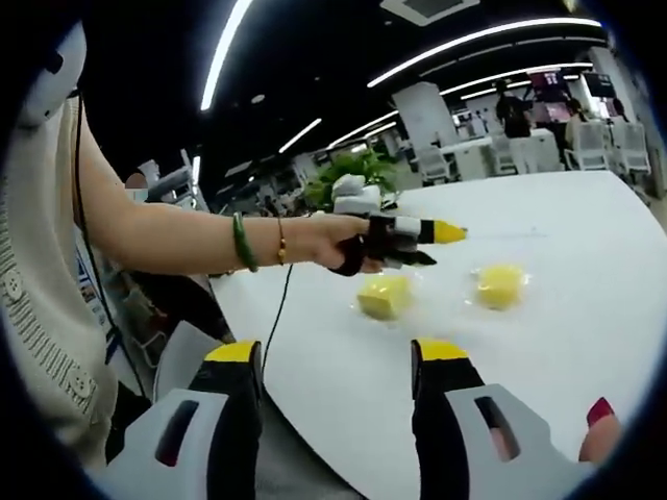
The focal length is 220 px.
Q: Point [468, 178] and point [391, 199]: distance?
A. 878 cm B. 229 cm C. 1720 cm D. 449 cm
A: B
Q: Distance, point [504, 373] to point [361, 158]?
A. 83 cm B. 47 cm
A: A
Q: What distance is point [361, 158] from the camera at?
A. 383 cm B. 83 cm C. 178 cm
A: B
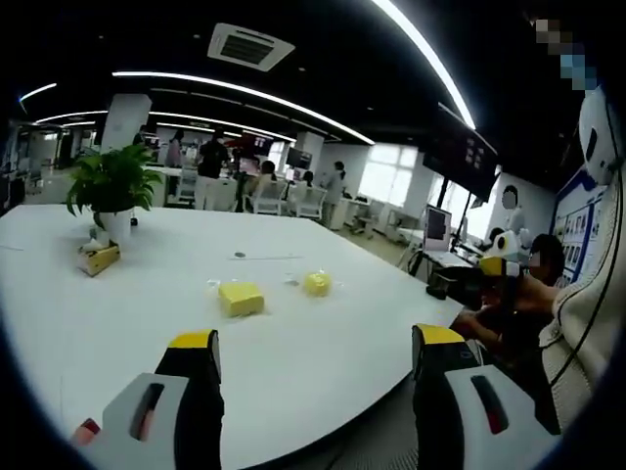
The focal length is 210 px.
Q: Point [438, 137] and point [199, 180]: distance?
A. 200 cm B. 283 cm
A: B
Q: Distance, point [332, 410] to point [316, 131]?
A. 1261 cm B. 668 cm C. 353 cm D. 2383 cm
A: B
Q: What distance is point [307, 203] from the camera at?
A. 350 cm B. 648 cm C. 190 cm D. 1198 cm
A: A
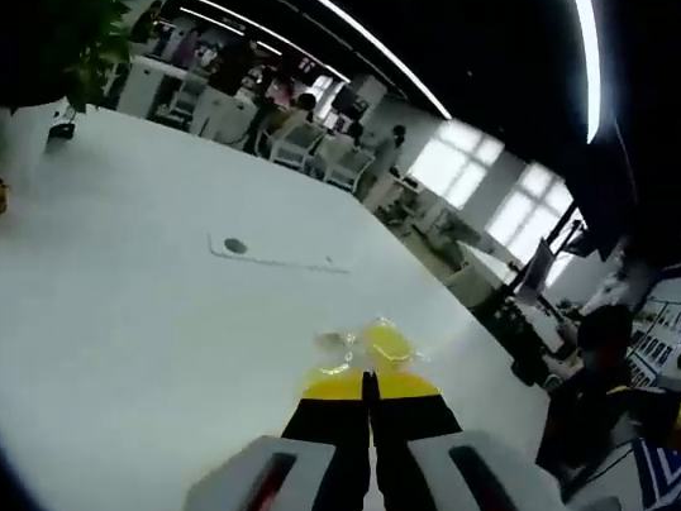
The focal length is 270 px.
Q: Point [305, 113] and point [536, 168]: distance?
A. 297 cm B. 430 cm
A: B
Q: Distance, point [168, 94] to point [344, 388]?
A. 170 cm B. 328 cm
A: B
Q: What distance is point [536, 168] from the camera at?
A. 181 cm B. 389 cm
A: B
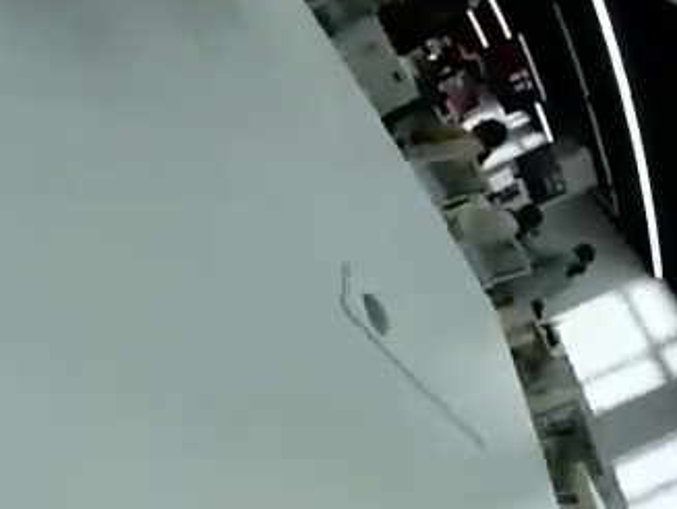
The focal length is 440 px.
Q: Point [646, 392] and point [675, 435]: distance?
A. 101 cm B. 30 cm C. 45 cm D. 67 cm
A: D
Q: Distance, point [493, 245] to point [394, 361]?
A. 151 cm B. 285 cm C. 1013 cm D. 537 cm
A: B
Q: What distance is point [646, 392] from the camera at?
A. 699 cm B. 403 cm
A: B
